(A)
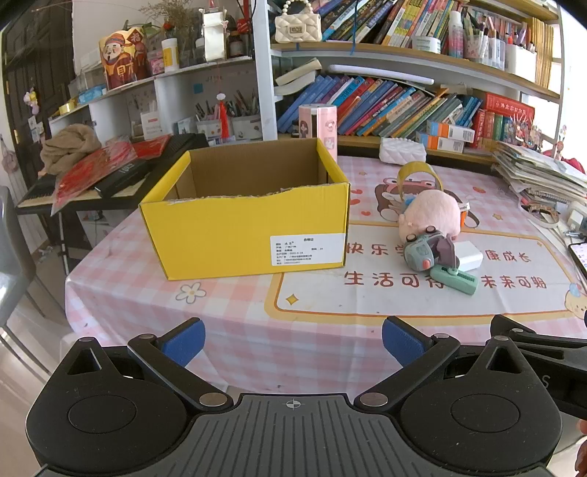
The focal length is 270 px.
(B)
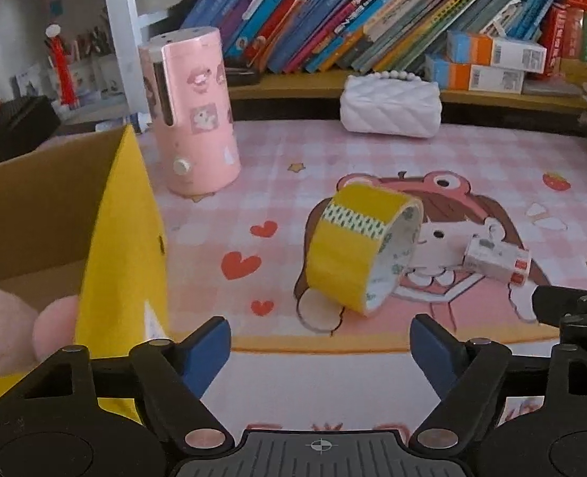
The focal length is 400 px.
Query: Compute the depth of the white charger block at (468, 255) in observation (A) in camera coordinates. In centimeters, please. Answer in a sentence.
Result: The estimated depth of the white charger block at (468, 255) in observation (A) from the camera is 32.5 centimetres.
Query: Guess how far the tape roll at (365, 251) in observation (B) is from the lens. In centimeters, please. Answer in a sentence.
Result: Along the camera's viewing axis, the tape roll at (365, 251) in observation (B) is 23.1 centimetres out.
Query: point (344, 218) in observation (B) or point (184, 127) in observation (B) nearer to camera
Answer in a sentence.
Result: When point (344, 218) in observation (B) and point (184, 127) in observation (B) are compared by distance to the camera, the closer is point (344, 218) in observation (B).
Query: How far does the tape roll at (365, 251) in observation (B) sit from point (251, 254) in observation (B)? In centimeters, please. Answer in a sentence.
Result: Between point (251, 254) in observation (B) and the tape roll at (365, 251) in observation (B), the distance is 13.3 centimetres.
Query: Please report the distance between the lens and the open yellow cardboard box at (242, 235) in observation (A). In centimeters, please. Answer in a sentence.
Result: Seen from the camera, the open yellow cardboard box at (242, 235) in observation (A) lies at a depth of 31.5 centimetres.
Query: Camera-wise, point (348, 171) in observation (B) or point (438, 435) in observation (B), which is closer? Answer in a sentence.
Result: Of point (348, 171) in observation (B) and point (438, 435) in observation (B), nearest the camera position is point (438, 435) in observation (B).
